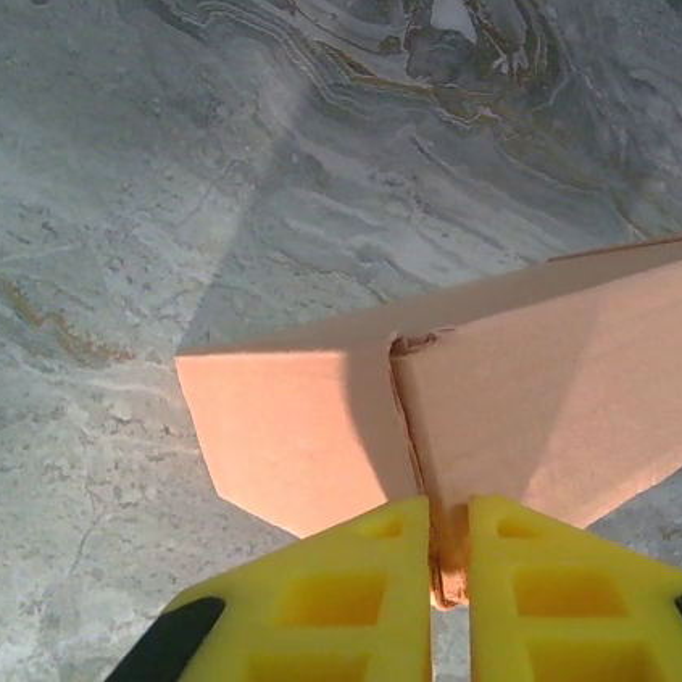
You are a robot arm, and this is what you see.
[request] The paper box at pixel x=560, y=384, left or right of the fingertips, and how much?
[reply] Right by 2.0 cm
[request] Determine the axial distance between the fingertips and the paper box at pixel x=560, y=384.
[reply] 2.3 cm
